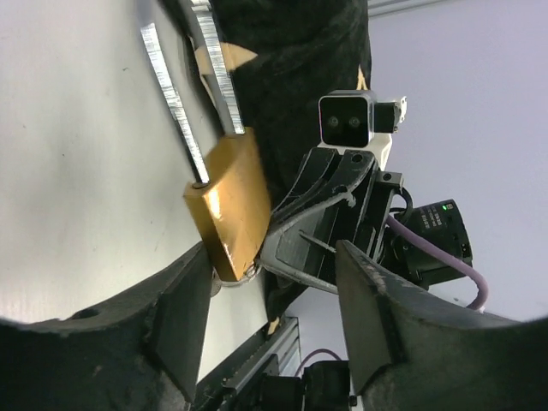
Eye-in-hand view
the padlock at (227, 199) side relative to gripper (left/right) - Left
